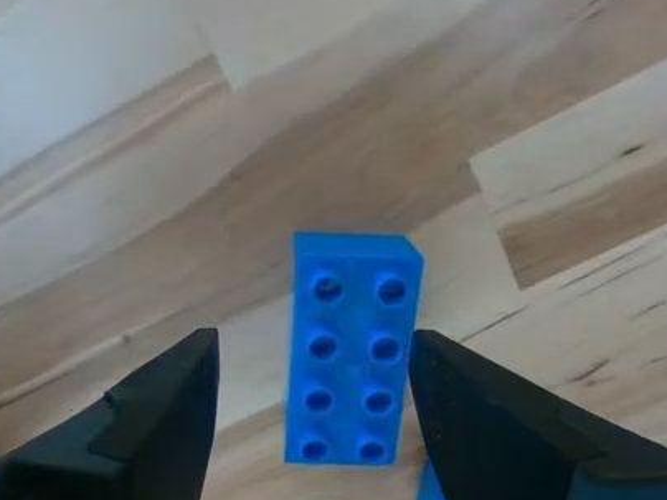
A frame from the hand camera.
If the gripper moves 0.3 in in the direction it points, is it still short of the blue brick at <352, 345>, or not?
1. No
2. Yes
2

